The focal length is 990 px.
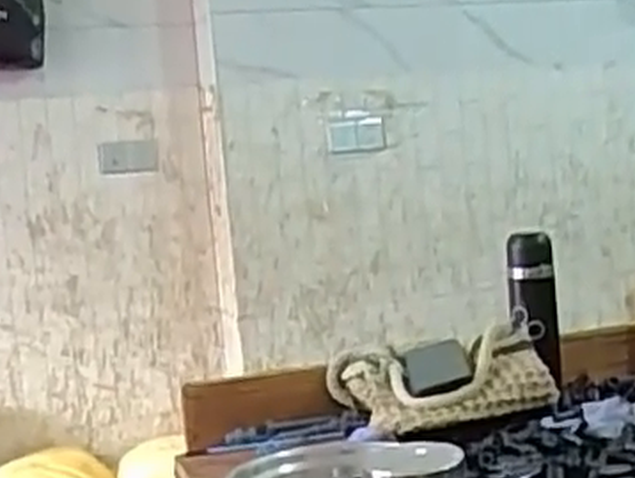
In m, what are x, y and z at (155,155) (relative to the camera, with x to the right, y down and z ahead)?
(-0.450, -0.231, 2.761)

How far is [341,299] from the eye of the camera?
108.17 inches

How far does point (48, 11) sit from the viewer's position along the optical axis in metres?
2.798

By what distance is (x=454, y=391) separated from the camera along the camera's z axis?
1156 millimetres

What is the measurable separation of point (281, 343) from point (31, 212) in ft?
2.560

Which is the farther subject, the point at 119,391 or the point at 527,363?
the point at 119,391

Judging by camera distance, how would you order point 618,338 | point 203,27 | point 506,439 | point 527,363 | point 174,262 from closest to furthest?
point 506,439 < point 527,363 < point 618,338 < point 203,27 < point 174,262

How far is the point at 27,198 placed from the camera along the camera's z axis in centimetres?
266.8

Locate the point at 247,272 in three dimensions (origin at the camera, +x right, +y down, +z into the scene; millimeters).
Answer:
(-189, 91, 2687)

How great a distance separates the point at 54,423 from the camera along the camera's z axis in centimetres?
267.1

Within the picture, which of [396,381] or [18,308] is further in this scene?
[18,308]

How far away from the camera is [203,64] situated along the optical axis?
2.671 meters

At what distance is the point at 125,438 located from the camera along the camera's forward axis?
108.57 inches

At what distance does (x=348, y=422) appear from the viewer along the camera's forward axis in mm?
1262

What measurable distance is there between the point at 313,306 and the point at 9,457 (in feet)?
2.924

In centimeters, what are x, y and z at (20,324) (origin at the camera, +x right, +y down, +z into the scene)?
(-80.5, 23.1, 270.2)

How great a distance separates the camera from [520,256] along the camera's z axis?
1.301 metres

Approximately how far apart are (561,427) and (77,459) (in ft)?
6.041

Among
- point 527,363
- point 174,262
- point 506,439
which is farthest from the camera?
point 174,262

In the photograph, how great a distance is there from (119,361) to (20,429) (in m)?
0.330

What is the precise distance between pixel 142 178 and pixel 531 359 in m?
1.773

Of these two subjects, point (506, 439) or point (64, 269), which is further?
point (64, 269)

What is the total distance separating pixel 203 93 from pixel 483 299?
95.6 cm
